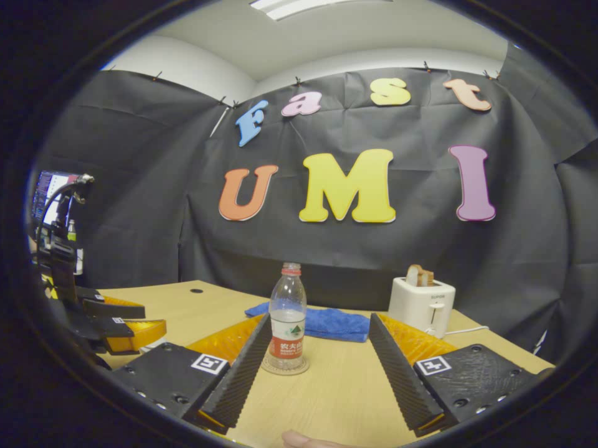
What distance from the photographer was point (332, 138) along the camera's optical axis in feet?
2.631

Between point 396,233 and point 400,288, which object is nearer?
point 400,288

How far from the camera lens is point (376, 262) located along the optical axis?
60.5cm

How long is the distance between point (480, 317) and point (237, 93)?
8.302 feet

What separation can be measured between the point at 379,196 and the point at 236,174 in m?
0.764

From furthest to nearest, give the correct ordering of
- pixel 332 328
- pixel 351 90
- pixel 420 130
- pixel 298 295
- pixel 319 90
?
pixel 319 90 > pixel 351 90 > pixel 420 130 > pixel 332 328 > pixel 298 295

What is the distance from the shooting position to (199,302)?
623 mm

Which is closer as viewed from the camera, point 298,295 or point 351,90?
point 298,295

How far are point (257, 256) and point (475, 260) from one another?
2.739 feet

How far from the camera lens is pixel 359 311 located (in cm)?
62.3

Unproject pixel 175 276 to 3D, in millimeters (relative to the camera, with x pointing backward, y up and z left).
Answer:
(-1063, -366, 799)

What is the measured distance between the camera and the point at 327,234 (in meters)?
0.709

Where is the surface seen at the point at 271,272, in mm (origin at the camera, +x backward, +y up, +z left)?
(-797, -223, 115)

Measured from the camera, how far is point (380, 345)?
3.91 inches

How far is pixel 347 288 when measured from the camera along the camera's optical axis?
0.648 metres

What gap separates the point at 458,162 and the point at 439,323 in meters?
0.570

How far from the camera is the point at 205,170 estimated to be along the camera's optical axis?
47.16 inches
